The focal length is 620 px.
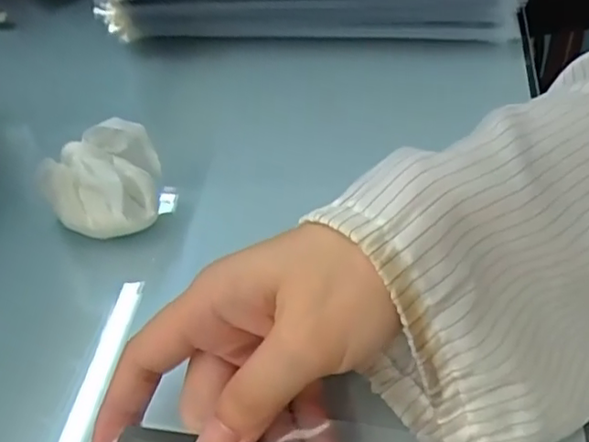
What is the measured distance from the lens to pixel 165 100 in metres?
0.503

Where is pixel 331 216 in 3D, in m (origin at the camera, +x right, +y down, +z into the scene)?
(0.013, -0.002, 0.211)

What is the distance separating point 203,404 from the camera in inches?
9.12

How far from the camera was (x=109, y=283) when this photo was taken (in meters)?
0.567

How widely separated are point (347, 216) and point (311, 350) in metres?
0.045

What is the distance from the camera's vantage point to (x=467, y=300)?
20.8cm

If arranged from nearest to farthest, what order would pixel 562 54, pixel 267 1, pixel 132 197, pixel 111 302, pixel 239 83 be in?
pixel 132 197, pixel 267 1, pixel 239 83, pixel 111 302, pixel 562 54

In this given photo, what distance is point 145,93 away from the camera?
0.501m

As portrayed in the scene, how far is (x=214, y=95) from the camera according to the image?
498 millimetres

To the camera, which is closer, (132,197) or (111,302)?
(132,197)

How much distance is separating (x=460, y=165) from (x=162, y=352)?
0.414 ft

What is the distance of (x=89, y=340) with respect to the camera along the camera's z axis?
1.829ft

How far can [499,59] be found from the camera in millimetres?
438

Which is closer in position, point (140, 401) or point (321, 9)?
point (140, 401)

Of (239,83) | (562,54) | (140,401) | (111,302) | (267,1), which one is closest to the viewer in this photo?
(140,401)

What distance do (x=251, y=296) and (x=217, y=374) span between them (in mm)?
42

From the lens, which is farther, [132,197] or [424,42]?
[424,42]

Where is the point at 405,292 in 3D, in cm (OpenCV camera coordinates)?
(3.5, 2.3, 19.8)

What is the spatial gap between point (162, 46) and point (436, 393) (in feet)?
1.114

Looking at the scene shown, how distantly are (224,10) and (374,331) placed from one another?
292 mm

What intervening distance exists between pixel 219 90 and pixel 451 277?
0.331m

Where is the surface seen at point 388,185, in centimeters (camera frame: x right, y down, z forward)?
(3.2, -1.2, 21.3)

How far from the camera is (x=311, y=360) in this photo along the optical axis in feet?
0.654
